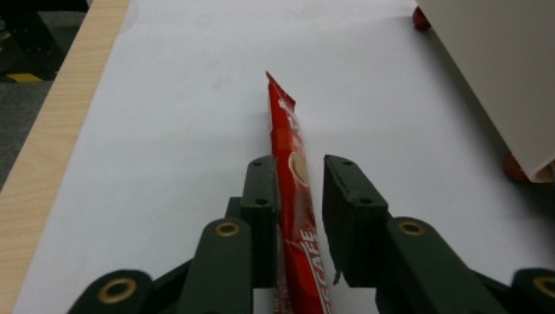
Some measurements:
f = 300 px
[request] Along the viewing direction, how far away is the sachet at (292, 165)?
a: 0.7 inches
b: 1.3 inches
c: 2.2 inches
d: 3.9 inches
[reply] d
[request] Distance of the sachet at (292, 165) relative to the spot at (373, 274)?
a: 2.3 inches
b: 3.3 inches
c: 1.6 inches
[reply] c
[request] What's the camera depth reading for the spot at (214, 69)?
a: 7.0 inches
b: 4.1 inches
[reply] a
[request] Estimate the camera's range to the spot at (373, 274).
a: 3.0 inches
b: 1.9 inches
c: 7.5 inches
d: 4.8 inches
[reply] a
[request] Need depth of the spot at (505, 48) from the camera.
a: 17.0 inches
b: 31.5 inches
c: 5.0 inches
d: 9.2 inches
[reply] c
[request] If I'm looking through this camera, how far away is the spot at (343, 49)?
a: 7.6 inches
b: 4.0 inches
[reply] a
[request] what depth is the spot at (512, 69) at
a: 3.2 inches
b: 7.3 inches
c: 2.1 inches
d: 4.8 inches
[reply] d
